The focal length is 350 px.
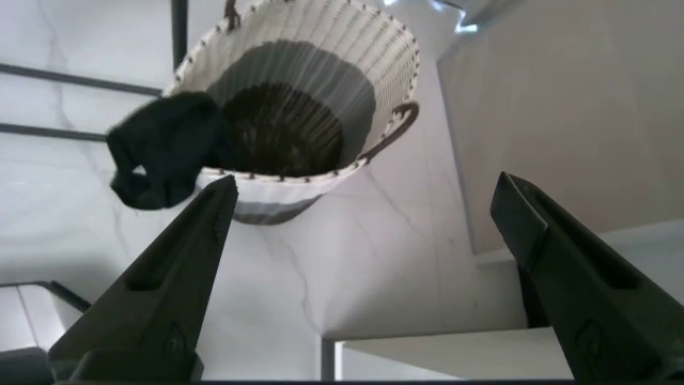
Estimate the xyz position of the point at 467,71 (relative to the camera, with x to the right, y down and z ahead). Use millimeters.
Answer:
(481, -452, 1279)

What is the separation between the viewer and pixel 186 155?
0.45m

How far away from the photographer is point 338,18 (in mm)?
693

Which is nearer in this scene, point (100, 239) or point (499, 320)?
point (100, 239)

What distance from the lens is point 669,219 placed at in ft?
2.51

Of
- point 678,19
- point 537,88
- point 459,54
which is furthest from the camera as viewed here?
point 459,54

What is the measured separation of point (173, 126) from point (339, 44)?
45.2 cm

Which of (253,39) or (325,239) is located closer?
(253,39)

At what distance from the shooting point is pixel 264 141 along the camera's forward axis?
0.96 metres

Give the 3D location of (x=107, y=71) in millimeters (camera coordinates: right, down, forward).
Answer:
(-579, -304, 858)

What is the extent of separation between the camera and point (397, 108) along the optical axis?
60.6 cm

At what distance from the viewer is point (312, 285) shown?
3.049 feet

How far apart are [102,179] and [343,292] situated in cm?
66.2

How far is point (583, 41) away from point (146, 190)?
3.712ft

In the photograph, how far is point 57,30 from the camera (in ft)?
2.74

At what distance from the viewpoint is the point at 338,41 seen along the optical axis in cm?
75.3

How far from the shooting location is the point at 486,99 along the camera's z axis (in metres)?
1.19

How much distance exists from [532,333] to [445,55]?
107.8 centimetres

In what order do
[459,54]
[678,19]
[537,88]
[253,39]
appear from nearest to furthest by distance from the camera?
[253,39]
[678,19]
[537,88]
[459,54]

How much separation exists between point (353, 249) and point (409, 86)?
20.49 inches

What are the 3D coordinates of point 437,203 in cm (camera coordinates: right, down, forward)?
(34.1, 3.8, 118.6)

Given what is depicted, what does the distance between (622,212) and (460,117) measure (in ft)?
2.00

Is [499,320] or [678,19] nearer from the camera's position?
[678,19]
